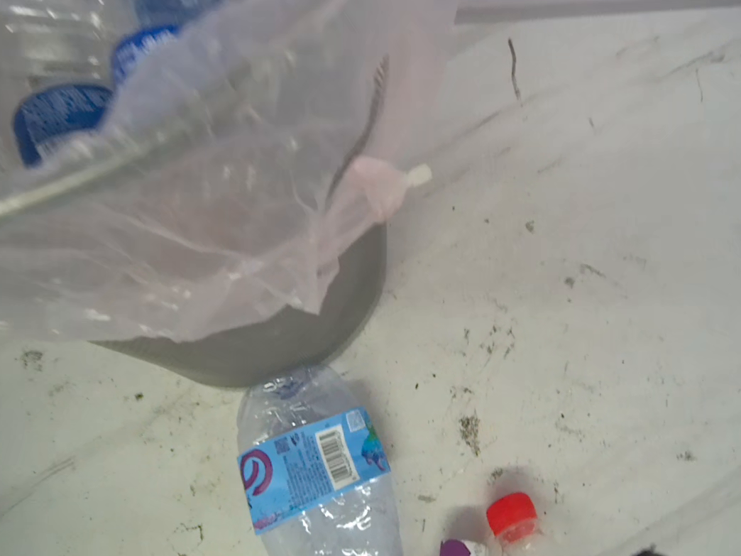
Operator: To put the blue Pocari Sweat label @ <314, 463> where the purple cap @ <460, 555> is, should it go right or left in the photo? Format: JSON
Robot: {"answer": "right"}
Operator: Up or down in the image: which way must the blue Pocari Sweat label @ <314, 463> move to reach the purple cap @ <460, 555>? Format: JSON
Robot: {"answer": "down"}
